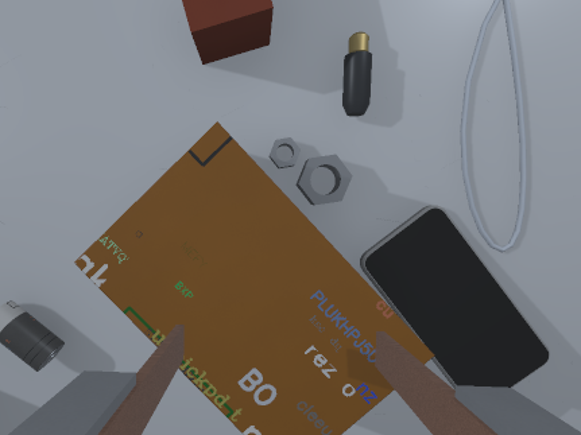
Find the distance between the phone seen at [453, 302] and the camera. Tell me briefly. I'd say 27.6 cm.
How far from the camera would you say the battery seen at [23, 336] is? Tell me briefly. Somewhere near 22.8 cm.
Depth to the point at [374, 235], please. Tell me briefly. Estimated at 27.7 cm.
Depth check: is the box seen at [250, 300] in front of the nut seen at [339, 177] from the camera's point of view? Yep.
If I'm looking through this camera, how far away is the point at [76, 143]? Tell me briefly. That's 25.1 cm.
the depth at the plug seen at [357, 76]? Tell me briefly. Estimated at 25.3 cm.
